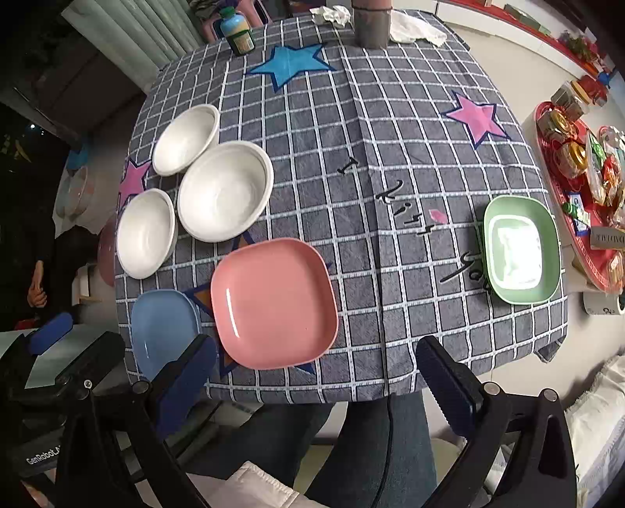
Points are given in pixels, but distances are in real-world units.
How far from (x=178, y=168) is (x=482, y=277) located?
0.432m

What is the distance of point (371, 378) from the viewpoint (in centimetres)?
25.6

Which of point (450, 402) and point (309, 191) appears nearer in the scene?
point (450, 402)

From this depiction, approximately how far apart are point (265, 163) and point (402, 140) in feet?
0.606

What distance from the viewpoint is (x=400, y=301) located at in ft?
0.859

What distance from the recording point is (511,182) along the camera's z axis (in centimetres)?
25.4

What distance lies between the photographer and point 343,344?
266 millimetres

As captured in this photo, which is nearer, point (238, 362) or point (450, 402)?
point (450, 402)

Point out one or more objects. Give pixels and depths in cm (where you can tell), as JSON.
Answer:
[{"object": "blue square plate", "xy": [164, 330], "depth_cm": 29.1}, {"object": "green-capped bottle", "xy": [237, 31]}, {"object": "green square plate", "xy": [519, 249], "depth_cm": 24.3}, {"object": "pink square plate", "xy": [273, 303], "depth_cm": 27.6}, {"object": "grey cylinder jar", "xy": [371, 23]}]

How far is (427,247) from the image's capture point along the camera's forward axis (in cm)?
26.5

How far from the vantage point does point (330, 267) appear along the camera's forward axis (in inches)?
10.90

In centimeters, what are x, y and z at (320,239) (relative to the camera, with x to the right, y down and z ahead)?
(0.7, -3.0, 28.1)

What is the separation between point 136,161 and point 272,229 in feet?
1.096

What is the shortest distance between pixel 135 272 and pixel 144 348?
0.121 metres

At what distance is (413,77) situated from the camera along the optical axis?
0.289 metres

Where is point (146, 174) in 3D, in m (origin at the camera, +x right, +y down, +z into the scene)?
(-0.298, -0.159, 0.326)

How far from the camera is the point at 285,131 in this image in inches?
11.99

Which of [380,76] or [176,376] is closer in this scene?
[176,376]
